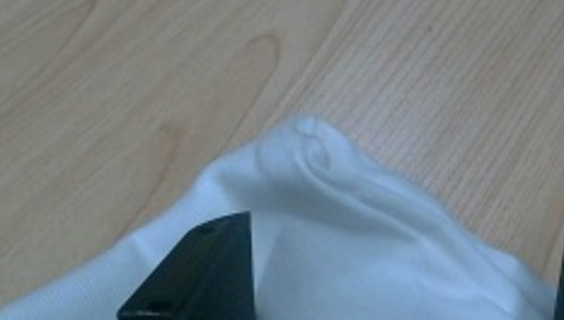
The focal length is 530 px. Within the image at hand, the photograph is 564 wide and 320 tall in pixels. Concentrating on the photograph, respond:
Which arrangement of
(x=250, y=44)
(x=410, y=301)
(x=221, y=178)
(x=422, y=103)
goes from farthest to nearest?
(x=250, y=44) > (x=422, y=103) > (x=221, y=178) > (x=410, y=301)

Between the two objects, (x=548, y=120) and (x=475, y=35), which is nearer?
(x=548, y=120)

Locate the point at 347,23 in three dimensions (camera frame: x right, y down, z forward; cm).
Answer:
(2.1, -4.2, 16.7)

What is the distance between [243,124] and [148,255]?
0.051 m

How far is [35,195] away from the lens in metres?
0.147

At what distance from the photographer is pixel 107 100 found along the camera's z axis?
0.536 feet

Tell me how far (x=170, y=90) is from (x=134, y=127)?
1.5cm

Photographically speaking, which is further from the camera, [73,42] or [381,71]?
[73,42]

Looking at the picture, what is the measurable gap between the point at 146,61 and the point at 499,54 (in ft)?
0.348

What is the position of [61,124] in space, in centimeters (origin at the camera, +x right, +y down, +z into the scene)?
(-6.2, -0.9, 16.1)

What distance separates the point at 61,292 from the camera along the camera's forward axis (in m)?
0.108

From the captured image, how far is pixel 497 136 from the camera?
5.24 inches

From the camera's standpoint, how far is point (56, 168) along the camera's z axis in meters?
0.152

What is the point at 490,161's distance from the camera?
12.9cm

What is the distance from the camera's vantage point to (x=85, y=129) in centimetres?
15.8

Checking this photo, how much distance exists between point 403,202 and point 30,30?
14.8 cm

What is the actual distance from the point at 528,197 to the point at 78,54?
141mm

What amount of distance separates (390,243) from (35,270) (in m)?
0.091

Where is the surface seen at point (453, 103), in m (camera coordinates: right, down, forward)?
(0.048, -0.016, 0.142)

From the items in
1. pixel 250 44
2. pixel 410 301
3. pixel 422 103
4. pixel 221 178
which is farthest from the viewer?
pixel 250 44

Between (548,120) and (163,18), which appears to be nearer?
(548,120)

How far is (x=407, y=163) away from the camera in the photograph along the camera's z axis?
5.23 inches

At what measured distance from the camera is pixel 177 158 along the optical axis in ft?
0.481
